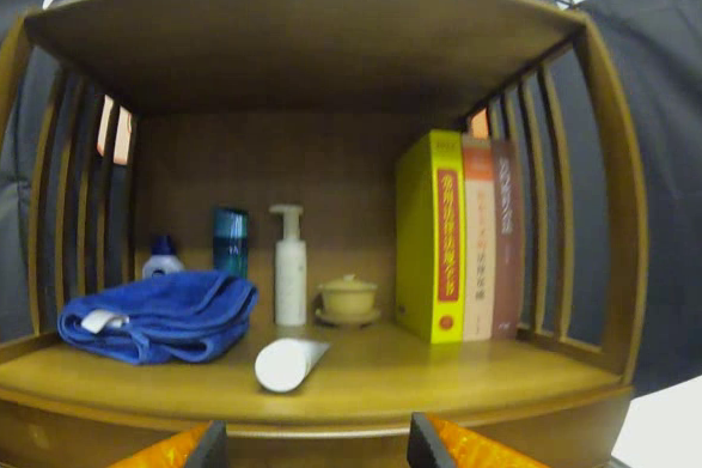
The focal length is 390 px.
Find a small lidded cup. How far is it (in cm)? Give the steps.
Position in the image: (347, 297)
Edges: (315, 301), (376, 301)
Apparent size = 376 - 315 = 61 px
Real size ≈ 9.1 cm
Distance = focal length * real size / apparent size = 390 * 9.1 / 61 = 58.2 cm
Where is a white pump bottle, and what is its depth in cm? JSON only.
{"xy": [291, 263], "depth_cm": 60.9}
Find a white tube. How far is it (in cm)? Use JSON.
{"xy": [286, 363], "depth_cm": 30.0}
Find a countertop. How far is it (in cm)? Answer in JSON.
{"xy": [447, 383], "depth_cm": 30.6}
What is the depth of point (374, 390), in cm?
29.8
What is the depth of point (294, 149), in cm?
64.6
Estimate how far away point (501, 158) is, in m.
0.46
